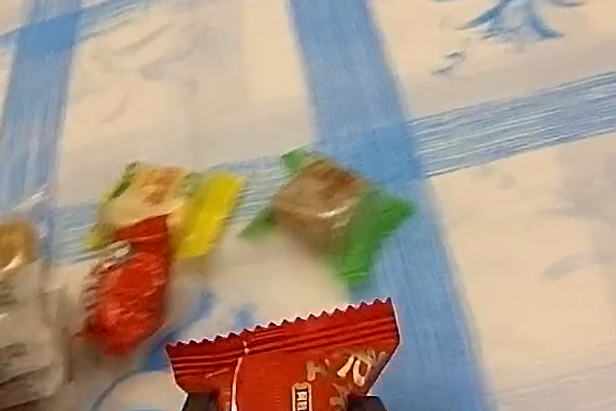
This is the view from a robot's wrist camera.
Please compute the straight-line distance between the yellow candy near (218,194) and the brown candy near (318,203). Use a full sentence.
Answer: The real-world distance between the yellow candy near (218,194) and the brown candy near (318,203) is approximately 1.5 inches.
